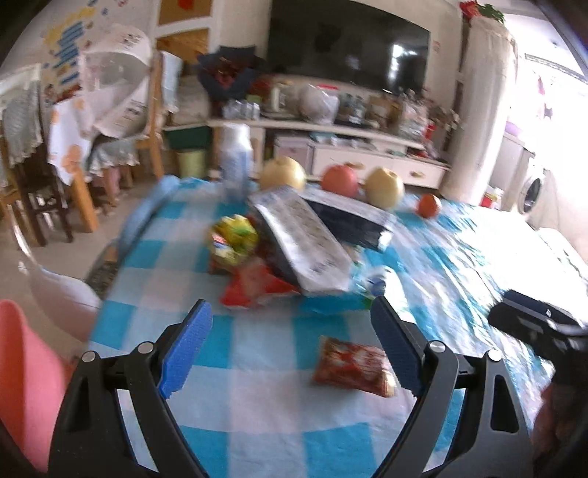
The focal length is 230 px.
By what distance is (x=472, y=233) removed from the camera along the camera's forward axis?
15.23 inches

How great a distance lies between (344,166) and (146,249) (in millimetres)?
354

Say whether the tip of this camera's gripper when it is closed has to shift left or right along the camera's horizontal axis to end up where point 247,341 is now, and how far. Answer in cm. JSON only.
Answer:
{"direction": "left", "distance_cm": 3.9}

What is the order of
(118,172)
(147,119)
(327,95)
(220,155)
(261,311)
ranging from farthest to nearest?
(118,172) > (327,95) > (147,119) > (220,155) > (261,311)

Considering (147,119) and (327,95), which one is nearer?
(147,119)

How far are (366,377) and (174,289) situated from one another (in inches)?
8.25

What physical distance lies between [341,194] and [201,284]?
0.911 feet

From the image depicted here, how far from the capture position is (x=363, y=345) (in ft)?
0.57

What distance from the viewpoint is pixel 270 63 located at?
113.9cm

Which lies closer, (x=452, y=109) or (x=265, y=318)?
(x=265, y=318)

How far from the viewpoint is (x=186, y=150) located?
1272mm

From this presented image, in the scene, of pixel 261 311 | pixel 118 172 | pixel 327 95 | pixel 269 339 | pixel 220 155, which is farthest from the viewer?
pixel 118 172

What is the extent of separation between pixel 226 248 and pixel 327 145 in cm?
126.7

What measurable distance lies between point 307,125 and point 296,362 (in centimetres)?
129.5

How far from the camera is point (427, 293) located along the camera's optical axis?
0.817ft

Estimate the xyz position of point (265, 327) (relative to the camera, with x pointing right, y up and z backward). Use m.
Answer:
(-0.023, -0.082, -0.202)

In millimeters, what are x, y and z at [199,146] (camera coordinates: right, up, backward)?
(-587, 600, -1281)

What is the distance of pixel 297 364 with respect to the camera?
0.17 meters

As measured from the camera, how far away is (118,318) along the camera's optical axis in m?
0.18

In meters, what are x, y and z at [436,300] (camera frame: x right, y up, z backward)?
(0.188, -0.078, -0.240)

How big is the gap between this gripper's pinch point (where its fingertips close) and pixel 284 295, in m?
0.07

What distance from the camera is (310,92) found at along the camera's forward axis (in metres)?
1.10

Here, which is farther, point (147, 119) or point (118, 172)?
point (118, 172)

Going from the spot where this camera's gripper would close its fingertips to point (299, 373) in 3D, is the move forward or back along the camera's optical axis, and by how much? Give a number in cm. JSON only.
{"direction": "forward", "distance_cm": 3.7}

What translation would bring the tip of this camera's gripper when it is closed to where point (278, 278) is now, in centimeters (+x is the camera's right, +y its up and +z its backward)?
(-1.0, 0.0, -7.1)

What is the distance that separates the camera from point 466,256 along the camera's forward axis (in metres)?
0.32

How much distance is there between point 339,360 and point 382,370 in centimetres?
3.7
